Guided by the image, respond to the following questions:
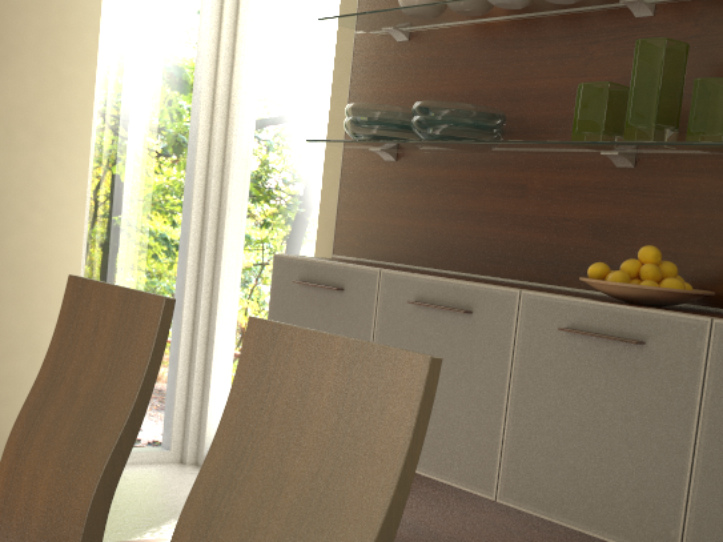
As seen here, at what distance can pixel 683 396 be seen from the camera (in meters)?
2.63

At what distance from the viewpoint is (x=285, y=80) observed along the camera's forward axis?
5033mm

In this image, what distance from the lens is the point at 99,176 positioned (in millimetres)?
5112

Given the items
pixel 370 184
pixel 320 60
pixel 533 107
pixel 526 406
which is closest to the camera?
pixel 526 406

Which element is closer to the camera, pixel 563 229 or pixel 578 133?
pixel 578 133

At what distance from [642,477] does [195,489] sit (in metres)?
1.51

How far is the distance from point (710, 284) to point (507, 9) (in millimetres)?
1066

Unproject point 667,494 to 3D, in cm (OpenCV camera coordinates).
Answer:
(70, 51, 264)

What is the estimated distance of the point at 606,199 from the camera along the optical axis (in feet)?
10.9

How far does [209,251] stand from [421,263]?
1.66 m

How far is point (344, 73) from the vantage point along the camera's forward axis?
4.48 m

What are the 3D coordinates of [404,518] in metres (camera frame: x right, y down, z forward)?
(0.14, 0.84, 3.95)

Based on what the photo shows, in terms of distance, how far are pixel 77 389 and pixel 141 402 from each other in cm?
19

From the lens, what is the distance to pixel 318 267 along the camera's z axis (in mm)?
3848

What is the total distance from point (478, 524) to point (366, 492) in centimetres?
248

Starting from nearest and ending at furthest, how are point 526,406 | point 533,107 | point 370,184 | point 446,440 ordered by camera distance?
point 526,406 < point 446,440 < point 533,107 < point 370,184

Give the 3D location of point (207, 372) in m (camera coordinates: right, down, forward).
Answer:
(-0.70, 0.46, 5.39)

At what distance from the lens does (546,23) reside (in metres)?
3.57

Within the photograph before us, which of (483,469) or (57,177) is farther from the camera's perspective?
(57,177)

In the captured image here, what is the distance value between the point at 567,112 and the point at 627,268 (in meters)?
0.73

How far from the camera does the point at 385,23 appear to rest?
3998mm

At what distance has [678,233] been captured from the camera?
10.2 ft

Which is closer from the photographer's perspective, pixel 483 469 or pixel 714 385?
pixel 714 385
